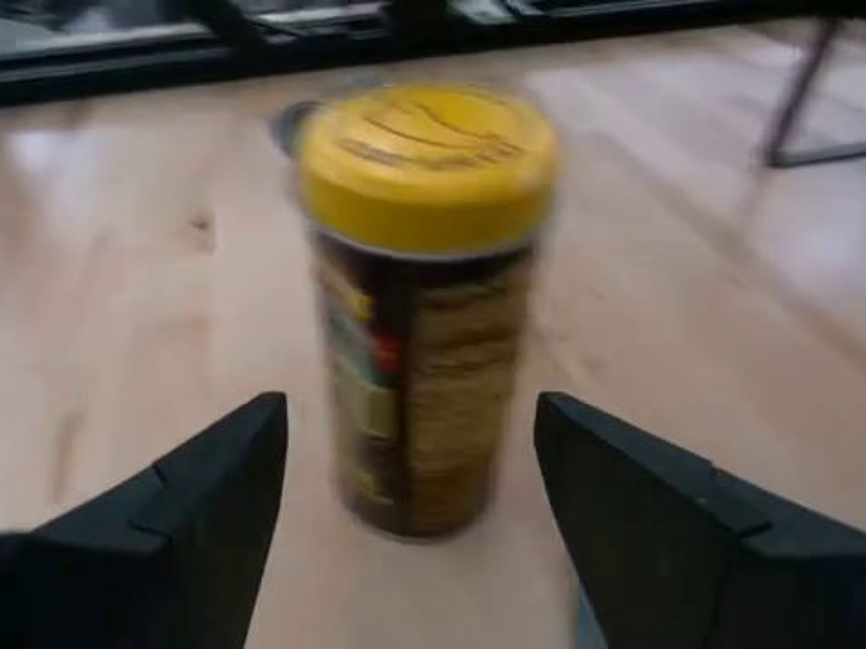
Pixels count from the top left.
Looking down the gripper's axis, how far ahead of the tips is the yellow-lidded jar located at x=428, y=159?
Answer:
Approximately 0.4 inches.
